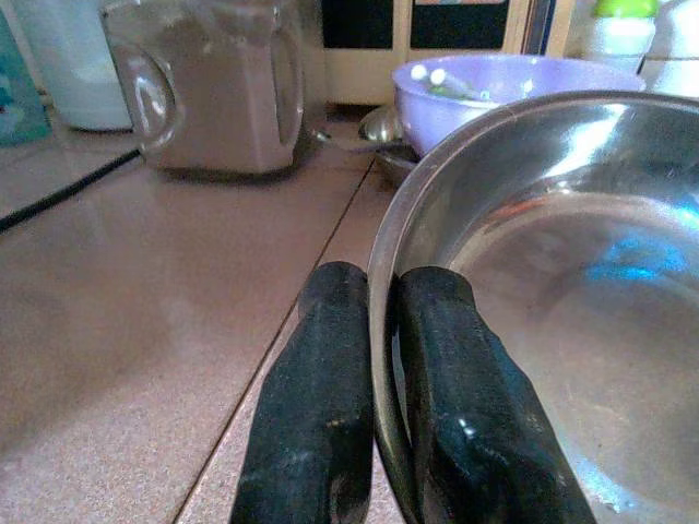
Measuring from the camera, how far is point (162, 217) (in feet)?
0.90

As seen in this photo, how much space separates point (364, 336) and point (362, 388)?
1.2 centimetres

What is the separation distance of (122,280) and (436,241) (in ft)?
0.55

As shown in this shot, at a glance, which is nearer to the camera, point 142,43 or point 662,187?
point 662,187

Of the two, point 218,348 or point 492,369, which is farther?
point 218,348

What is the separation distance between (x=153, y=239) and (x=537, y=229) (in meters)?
0.20

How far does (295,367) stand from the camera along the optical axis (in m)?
0.06

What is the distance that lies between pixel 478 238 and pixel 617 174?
0.180 ft

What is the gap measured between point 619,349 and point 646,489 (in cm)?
3.8

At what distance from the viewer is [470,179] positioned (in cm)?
13.0

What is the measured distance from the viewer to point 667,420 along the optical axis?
111mm

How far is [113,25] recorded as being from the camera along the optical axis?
0.843 feet

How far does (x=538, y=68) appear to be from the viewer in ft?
1.00

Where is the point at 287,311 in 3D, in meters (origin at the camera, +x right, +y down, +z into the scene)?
(-0.027, 0.022, 0.199)

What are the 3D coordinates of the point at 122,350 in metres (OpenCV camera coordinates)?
(-0.092, 0.036, 0.181)

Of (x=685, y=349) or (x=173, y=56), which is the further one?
(x=173, y=56)

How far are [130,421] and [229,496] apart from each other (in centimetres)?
4.8

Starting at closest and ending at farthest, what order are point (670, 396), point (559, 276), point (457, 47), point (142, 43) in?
point (670, 396), point (559, 276), point (142, 43), point (457, 47)

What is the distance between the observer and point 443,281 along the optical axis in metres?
0.09

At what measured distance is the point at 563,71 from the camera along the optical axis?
0.967 ft

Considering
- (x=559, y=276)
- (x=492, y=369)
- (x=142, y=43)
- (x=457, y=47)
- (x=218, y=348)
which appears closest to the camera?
(x=492, y=369)

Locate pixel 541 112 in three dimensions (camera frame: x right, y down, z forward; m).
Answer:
(0.059, -0.046, 0.132)

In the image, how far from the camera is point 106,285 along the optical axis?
217 millimetres
